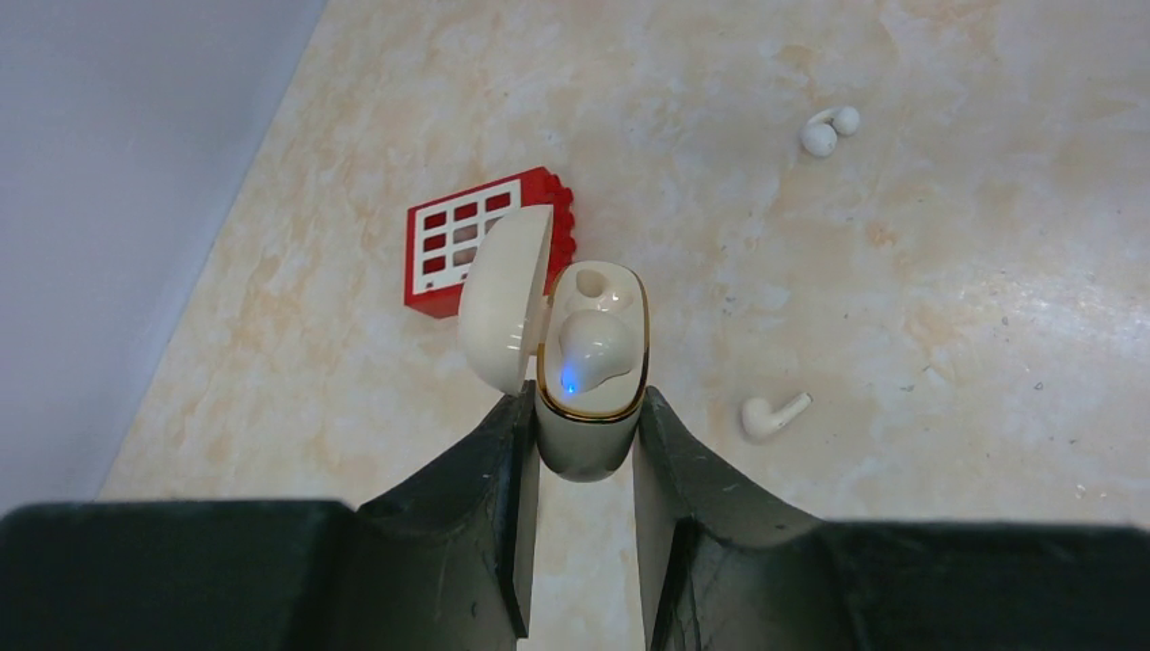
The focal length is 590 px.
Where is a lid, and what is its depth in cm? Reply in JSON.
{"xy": [505, 284], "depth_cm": 11.6}
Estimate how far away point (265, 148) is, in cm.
50.2
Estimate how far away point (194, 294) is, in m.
0.490
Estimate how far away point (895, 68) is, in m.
0.288
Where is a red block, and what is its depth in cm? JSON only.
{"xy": [453, 220], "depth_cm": 34.1}
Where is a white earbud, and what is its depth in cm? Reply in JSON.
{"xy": [836, 121], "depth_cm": 28.7}
